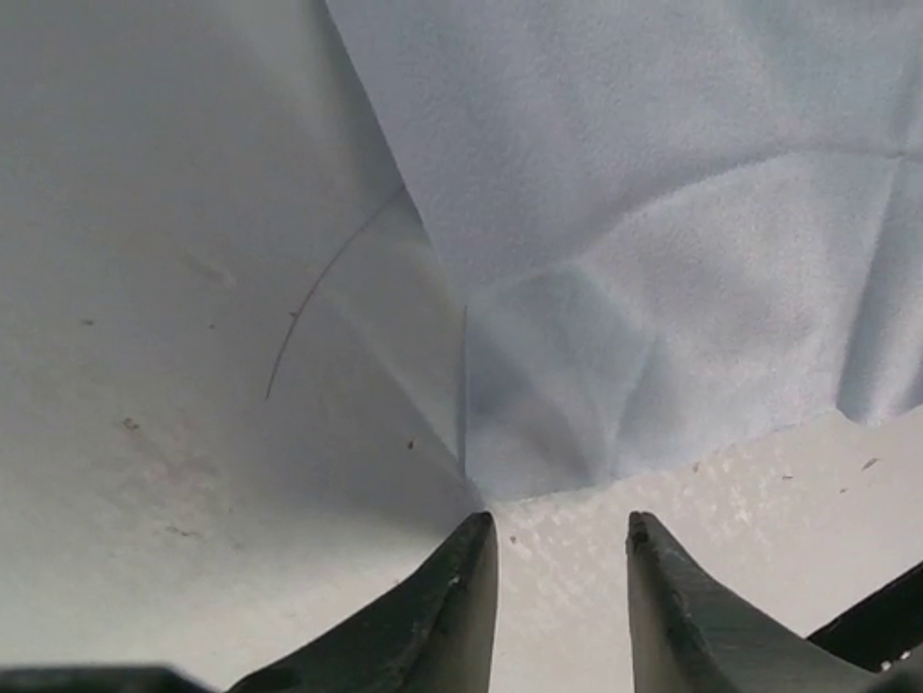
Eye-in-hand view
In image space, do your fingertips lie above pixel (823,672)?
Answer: Yes
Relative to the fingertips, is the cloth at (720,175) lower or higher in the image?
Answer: Higher
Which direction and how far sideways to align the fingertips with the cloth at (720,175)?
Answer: 2.7 cm to the right
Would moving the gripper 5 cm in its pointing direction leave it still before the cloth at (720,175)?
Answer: No
